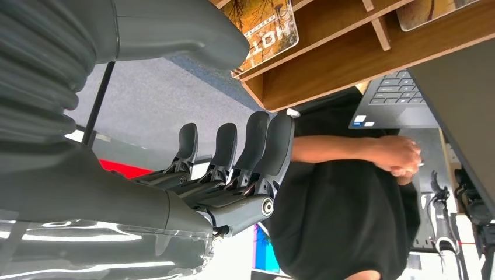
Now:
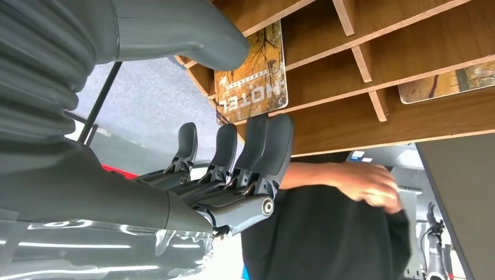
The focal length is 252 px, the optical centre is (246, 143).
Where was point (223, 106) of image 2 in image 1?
hidden
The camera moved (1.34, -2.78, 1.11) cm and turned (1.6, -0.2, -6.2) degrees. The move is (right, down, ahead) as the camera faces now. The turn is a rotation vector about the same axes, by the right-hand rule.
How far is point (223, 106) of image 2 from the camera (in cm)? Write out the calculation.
In image 1: hidden, so can't triangulate
Depth by eye ≈ 15.0 cm
